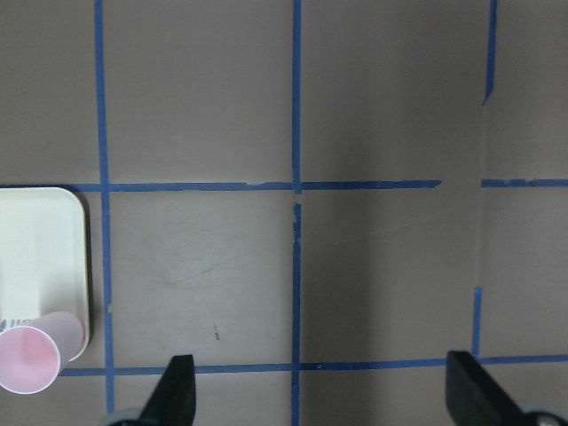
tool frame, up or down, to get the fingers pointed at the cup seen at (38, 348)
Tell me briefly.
Go down.
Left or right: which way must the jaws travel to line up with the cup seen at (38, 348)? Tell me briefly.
Left for the cup seen at (38, 348).
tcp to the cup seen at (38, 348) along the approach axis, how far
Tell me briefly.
That'd be 28.2 cm.
